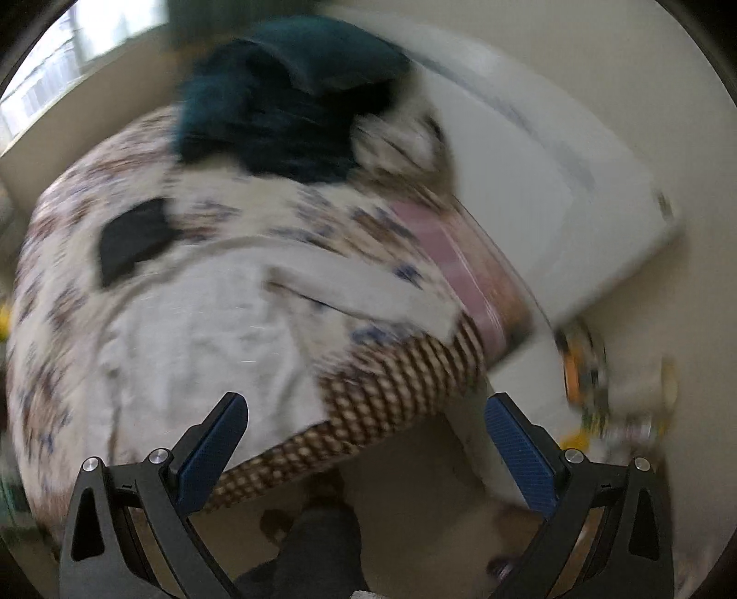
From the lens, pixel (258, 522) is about 0.648 meters away.
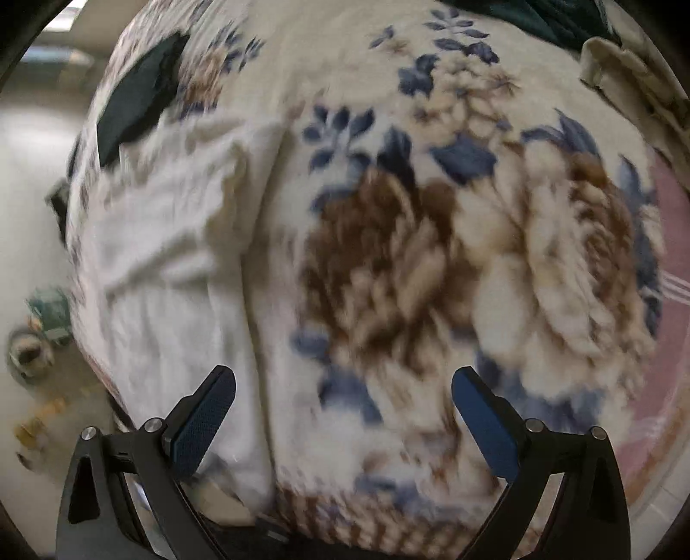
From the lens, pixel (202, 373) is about 0.273 meters away.
